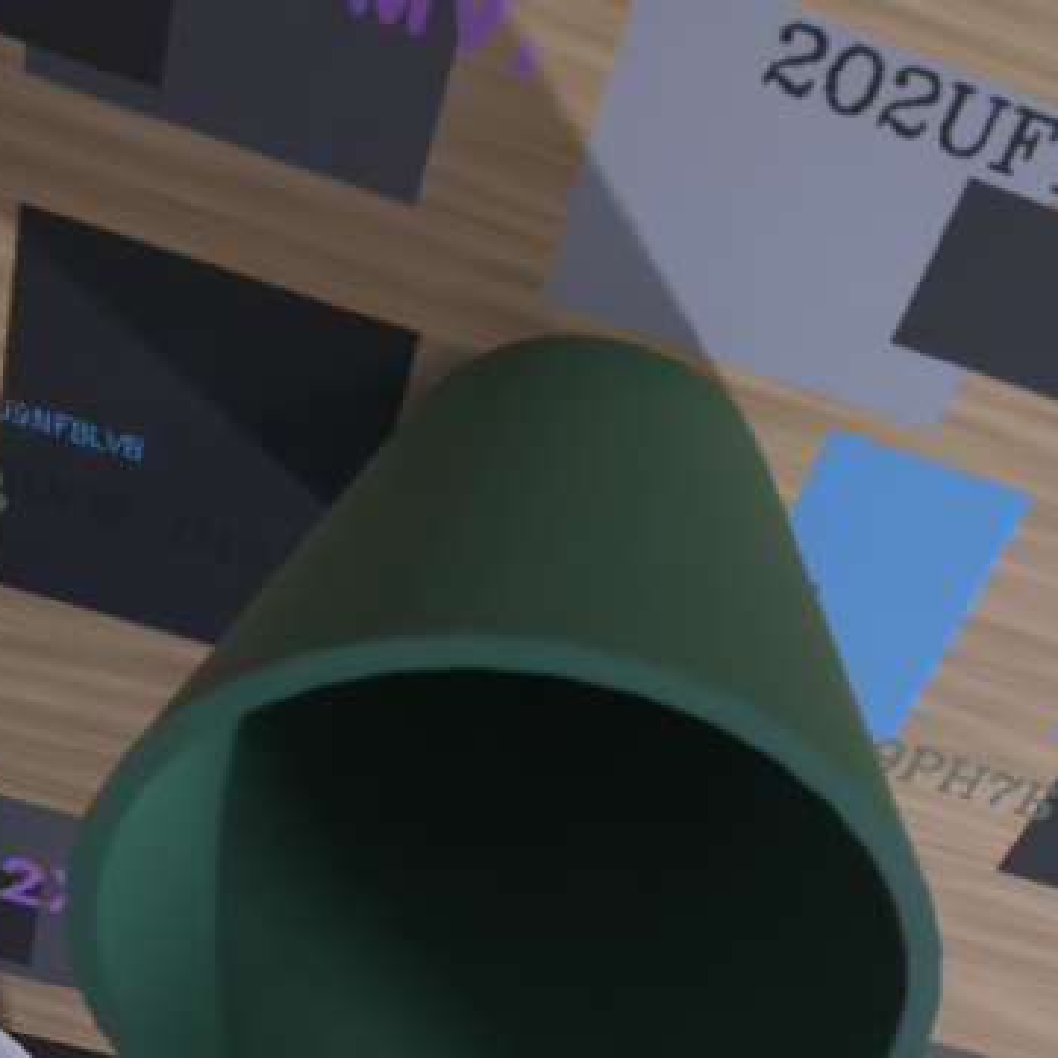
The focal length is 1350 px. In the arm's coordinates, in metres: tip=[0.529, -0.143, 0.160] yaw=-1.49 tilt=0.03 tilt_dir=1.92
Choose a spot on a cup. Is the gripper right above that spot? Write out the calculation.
Cup: at (518, 789)
Going straight down, the gripper lands at: (610, 412)
Error right in the picture ≈ -0.012 m
Error up in the picture ≈ -0.045 m
Picture right, in the arm's axes = (cos(yaw), sin(yaw)) = (cos(-1.49), sin(-1.49)) = (0.081, -0.997)
Picture up, in the arm's axes = (-sin(yaw), cos(yaw)) = (0.997, 0.081)
Move = error right × picture right + error up × picture up = -0.012 × (0.081, -0.997) + (-0.045) × (0.997, 0.081) = (-0.046, 0.008) m
Goal = tip + move = (0.529, -0.143) + (-0.046, 0.008) = (0.483, -0.135) m
Length of the move = √((-0.046)² + 0.008²) = 0.047 m
Lined up (within 0.02 m)? 0.047 ≥ 0.02, so no
